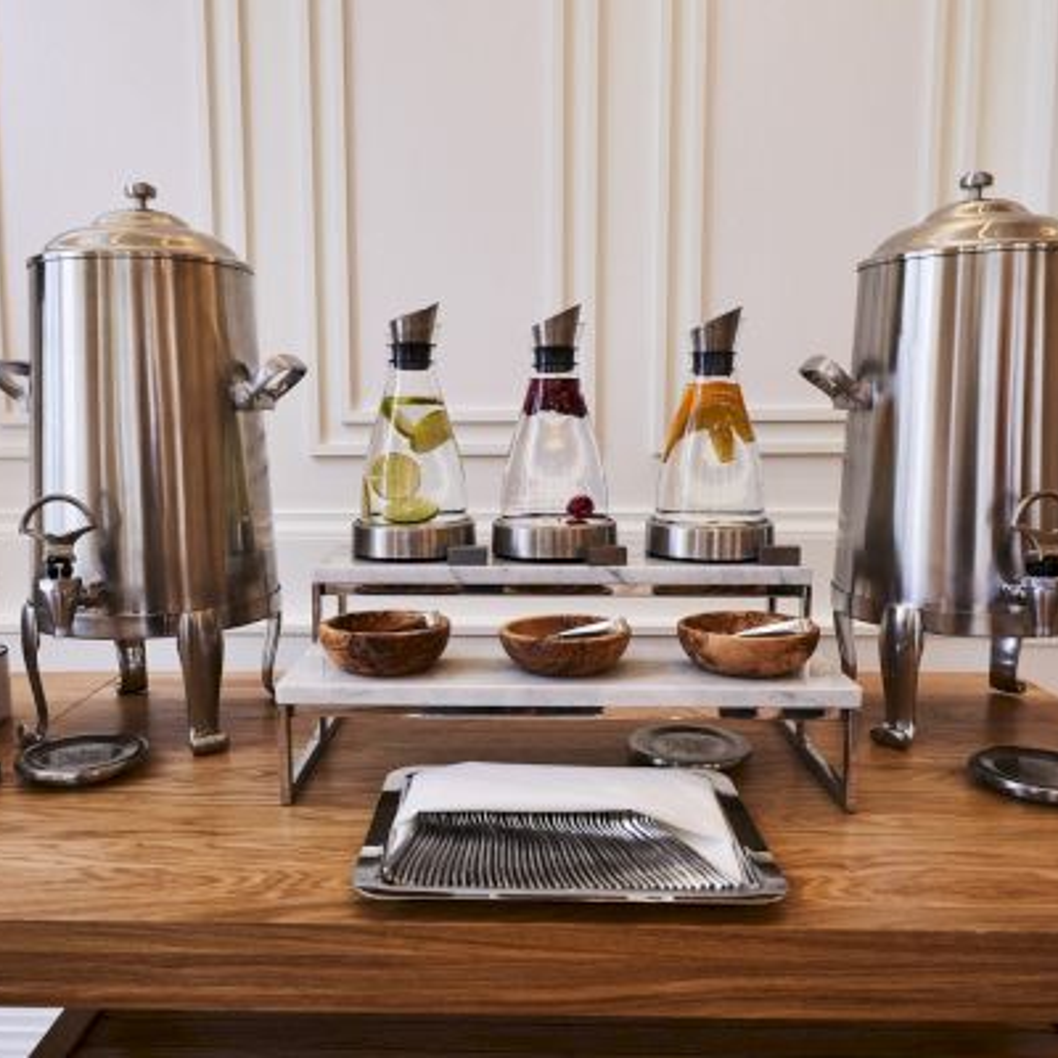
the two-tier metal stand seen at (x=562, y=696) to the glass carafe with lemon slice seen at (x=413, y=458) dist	0.36 m
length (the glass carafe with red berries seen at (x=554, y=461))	0.29 m
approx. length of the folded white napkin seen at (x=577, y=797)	0.30 m
